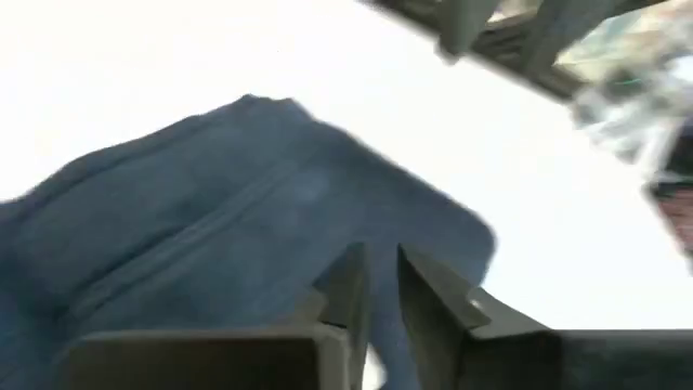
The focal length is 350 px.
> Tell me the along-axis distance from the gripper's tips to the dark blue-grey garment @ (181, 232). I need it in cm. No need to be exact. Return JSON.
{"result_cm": 5}
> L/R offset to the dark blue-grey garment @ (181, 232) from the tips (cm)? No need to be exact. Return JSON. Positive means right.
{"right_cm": -9}
